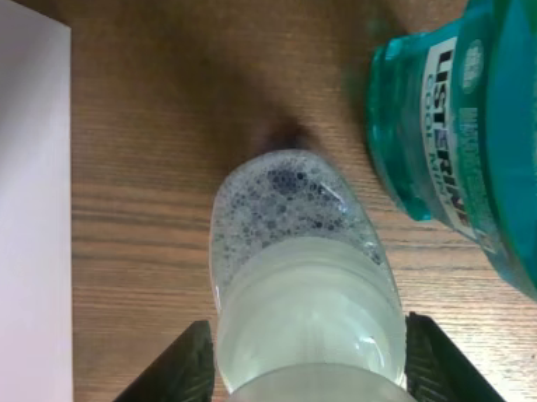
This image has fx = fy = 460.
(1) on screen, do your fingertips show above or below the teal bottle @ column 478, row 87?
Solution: below
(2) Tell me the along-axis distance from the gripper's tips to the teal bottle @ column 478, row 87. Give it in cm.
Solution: 2.4 cm
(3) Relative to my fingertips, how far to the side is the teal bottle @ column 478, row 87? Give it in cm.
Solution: right 3.9 cm
